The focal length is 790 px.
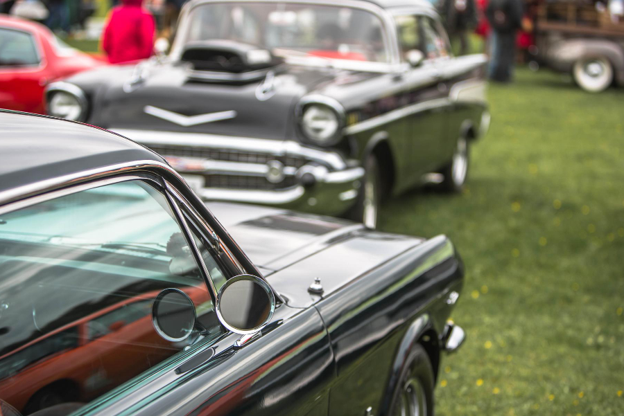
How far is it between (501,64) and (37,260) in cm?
1476

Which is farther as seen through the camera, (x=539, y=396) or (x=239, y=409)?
(x=539, y=396)

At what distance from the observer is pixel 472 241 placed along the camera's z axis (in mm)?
6113

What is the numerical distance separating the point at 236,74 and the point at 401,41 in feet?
5.11

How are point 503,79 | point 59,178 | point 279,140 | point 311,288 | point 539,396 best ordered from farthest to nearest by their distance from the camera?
point 503,79 > point 279,140 > point 539,396 > point 311,288 > point 59,178

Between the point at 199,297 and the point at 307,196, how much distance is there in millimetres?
3052

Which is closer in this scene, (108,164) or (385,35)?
(108,164)

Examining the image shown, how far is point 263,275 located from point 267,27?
420 cm

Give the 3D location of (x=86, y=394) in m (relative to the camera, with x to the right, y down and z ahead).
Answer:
(-0.48, 0.40, 1.69)

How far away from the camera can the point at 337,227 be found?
9.94ft

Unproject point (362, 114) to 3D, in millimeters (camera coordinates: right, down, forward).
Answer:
(340, -632, 5353)

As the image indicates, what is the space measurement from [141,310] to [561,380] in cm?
257

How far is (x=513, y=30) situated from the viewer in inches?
607

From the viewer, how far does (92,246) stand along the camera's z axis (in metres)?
2.13

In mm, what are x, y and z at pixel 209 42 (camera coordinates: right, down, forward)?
(-732, -1186, 5677)

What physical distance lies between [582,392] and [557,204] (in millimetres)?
3761

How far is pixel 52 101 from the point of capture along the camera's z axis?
552 centimetres

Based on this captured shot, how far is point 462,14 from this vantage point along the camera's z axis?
1756 centimetres

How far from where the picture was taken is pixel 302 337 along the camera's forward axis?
6.70 feet

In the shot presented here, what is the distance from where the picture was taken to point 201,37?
6.33m

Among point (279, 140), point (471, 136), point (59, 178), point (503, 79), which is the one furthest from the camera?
point (503, 79)

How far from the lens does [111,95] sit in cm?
537
